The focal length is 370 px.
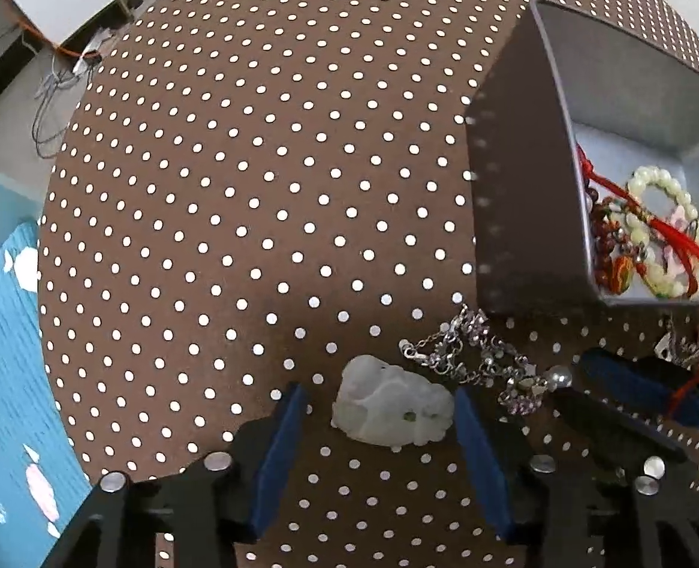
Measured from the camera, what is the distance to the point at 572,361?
0.144 m

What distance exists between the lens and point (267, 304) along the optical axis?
0.480 feet

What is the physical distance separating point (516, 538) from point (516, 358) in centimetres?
9.8

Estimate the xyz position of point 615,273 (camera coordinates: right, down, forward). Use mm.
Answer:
(121, -6, 137)

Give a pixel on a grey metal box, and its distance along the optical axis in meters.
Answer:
(523, 225), 0.106 meters

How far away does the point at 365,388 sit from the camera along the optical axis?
0.440ft

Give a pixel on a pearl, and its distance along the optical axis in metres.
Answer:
(559,378), 0.137 metres

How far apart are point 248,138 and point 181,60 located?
76 millimetres

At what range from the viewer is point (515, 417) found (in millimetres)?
140

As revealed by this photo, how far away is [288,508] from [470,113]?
19.4cm

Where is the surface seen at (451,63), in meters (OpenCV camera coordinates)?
(0.050, -0.116, 0.163)

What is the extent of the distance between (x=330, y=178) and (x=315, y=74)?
0.195 feet

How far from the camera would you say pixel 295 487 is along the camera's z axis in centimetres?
13.7

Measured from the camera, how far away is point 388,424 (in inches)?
5.20

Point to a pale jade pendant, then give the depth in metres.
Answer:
[389, 408], 0.132 metres

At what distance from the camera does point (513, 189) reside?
112 mm

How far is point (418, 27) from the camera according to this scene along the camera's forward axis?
166 mm
